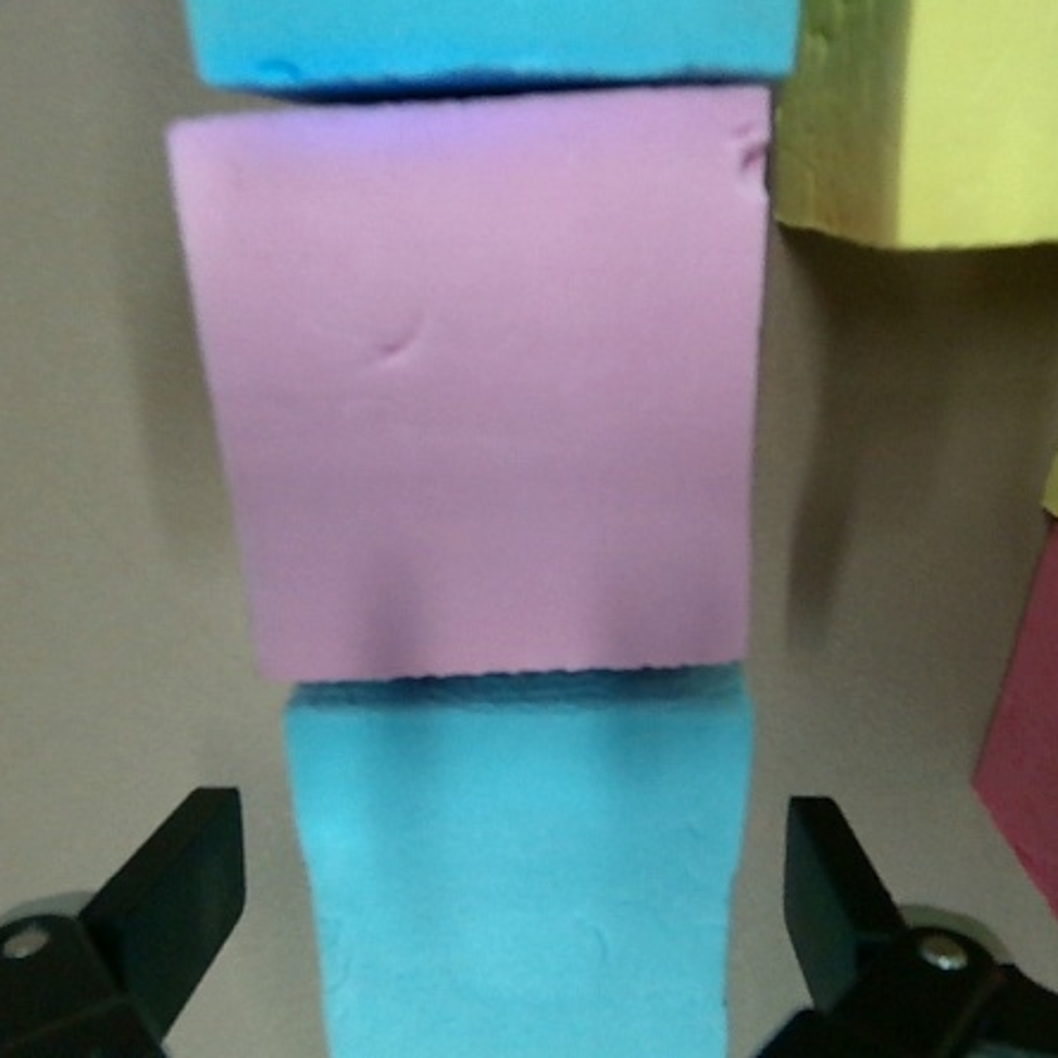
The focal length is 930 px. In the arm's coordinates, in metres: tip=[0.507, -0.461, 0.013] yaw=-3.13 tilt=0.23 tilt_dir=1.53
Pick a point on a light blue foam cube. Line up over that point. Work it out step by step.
Light blue foam cube: at (511, 963)
Where the gripper would land: (516, 845)
Offset right in the image: about 0.003 m
Offset up in the image: about 0.012 m, ignoring height (the point only appears below the landing spot because of the viewpoint)
Image right, in the arm's axes = (cos(yaw), sin(yaw)) = (cos(-3.13), sin(-3.13)) = (-1.000, -0.012)
Image up, in the arm's axes = (-sin(yaw), cos(yaw)) = (0.012, -1.000)
Move = offset right * image right + offset up * image up = 0.003 * (-1.000, -0.012) + 0.012 * (0.012, -1.000) = (-0.003, -0.012) m
Goal = tip + move = (0.507, -0.461) + (-0.003, -0.012) = (0.504, -0.473) m
Distance to move = sqrt((-0.003)^2 + (-0.012)^2) = 0.012 m
Lined up to begin with (within 0.02 m)? 0.012 < 0.02, so yes
